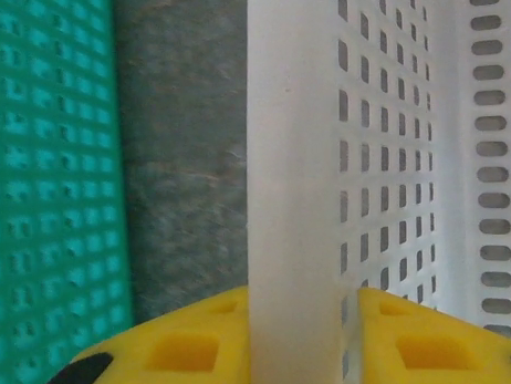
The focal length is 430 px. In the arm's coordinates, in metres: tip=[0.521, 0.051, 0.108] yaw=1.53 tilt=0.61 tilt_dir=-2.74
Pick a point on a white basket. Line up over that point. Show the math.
White basket: pixel (295, 104)
Where the gripper would land: (312, 307)
Error right in the picture ≈ 0.004 m
Error up in the picture ≈ 0.040 m
Picture right, in the arm's axes = (cos(yaw), sin(yaw)) = (cos(1.53), sin(1.53)) = (0.041, 0.999)
Picture up, in the arm's axes = (-sin(yaw), cos(yaw)) = (-0.999, 0.041)
Move = error right × picture right + error up × picture up = 0.004 × (0.041, 0.999) + 0.040 × (-0.999, 0.041) = (-0.040, 0.006) m
Goal = tip + move = (0.521, 0.051) + (-0.040, 0.006) = (0.481, 0.057) m
Length of the move = √((-0.040)² + 0.006²) = 0.040 m
Lined up before moving (within 0.02 m)? 0.040 ≥ 0.02, so no
